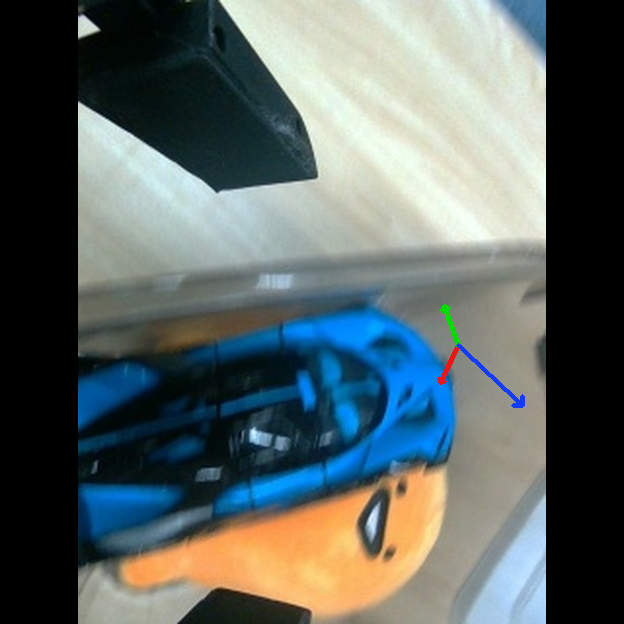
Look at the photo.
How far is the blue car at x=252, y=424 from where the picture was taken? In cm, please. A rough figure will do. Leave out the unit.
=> 13
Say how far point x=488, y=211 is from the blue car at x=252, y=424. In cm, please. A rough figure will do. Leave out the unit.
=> 25
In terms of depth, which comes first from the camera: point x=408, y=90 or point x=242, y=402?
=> point x=242, y=402
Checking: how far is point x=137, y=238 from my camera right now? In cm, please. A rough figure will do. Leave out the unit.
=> 24
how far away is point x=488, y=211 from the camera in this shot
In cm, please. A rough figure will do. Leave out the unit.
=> 31
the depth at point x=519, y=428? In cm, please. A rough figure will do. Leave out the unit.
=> 30
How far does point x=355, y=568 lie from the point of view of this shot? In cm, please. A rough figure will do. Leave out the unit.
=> 16
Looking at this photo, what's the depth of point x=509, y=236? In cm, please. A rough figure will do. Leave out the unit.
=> 31
